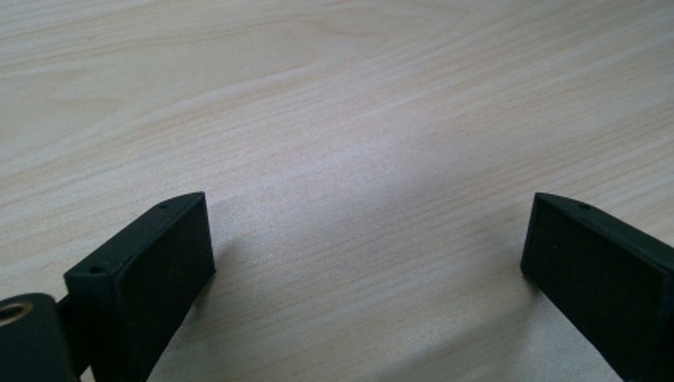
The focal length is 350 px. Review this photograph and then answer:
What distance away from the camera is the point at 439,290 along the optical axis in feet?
0.370

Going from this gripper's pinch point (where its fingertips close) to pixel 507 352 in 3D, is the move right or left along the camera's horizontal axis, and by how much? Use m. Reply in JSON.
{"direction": "right", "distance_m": 0.037}

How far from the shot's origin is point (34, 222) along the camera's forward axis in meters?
0.123

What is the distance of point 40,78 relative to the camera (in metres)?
0.153

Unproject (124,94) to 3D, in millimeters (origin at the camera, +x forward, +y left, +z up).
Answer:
(150, 93, 42)

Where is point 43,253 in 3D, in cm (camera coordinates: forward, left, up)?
(11.8, 10.1, -2.1)

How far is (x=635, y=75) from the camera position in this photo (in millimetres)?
161

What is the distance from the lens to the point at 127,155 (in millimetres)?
136

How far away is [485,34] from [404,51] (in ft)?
0.147

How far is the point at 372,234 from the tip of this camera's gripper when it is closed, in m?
0.011

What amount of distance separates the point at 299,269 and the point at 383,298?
3.0cm

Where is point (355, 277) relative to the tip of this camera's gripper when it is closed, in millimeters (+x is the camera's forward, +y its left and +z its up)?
(1, 4, -21)

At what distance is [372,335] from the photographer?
10.8cm

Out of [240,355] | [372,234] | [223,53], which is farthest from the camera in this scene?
[223,53]

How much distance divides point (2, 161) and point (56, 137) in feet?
0.066

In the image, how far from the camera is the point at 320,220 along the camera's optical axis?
11.3 cm

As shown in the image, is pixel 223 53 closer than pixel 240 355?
No

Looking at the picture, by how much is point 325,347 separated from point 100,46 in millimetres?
170

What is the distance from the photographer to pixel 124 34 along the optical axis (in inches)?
6.57

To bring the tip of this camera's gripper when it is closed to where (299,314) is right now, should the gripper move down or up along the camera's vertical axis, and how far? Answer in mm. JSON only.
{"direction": "down", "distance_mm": 31}

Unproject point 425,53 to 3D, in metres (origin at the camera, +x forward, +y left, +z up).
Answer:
(0.165, -0.042, 0.066)

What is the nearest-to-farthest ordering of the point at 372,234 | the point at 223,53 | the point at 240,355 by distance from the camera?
1. the point at 240,355
2. the point at 372,234
3. the point at 223,53

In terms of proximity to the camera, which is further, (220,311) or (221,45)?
(221,45)

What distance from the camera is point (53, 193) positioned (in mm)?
128

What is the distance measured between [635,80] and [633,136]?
0.035 m

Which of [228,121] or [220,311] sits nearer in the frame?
[220,311]
